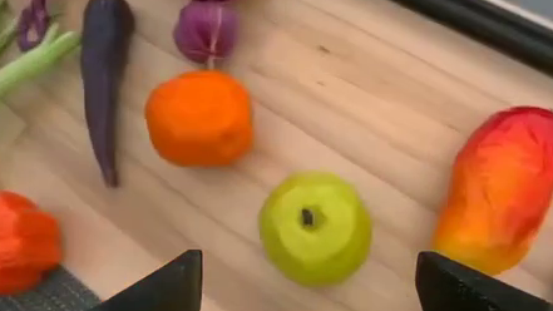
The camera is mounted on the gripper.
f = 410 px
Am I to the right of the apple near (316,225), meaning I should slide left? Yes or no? No.
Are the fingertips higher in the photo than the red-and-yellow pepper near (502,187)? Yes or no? No.
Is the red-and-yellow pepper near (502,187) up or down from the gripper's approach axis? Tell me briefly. It's down in the gripper's frame.
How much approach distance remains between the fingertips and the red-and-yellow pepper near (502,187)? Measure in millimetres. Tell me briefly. 126 millimeters from the fingertips.
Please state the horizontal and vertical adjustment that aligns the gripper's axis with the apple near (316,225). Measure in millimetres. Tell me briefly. Move 13 millimeters to the right and 43 millimeters down.
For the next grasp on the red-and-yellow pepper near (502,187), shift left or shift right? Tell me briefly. Right.
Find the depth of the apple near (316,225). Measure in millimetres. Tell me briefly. 236 millimeters or so.
